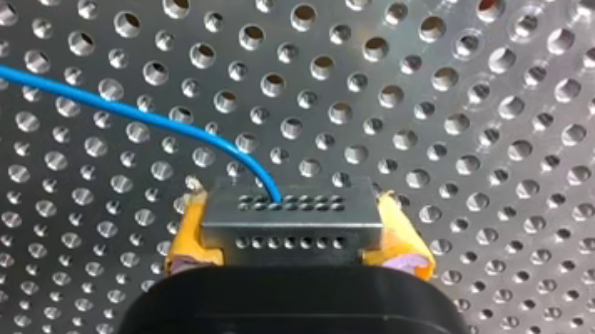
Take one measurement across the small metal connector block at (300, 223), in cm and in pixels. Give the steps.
Actual size ≈ 3.9 cm
Edges: (202, 227), (381, 221)
Size in the image = √((381 − 202)² + (227 − 221)²) = 179 px
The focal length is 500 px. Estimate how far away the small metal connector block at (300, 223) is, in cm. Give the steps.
Distance from the camera = focal length × actual size ÷ size in the image = 500 × 3.9 ÷ 179 = 10.9 cm
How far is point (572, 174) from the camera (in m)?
0.207
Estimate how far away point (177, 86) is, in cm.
19.3
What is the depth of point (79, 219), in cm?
23.5
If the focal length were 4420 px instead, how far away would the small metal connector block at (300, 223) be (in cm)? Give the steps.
Distance from the camera = focal length × actual size ÷ size in the image = 4420 × 3.9 ÷ 179 = 96.3 cm
